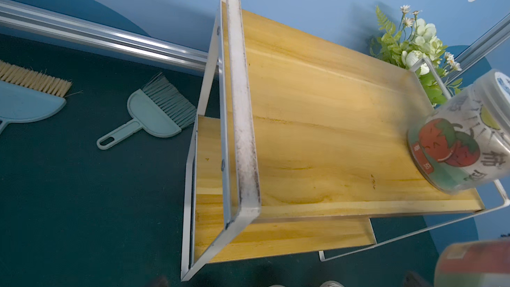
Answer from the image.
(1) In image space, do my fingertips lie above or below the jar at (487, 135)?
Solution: In the photo, the fingertips are below the jar at (487, 135).
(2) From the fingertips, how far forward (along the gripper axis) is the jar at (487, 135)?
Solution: Roughly 0.112 meters ahead of the tips.
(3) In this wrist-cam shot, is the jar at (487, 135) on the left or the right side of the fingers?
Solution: Right, no doubt.
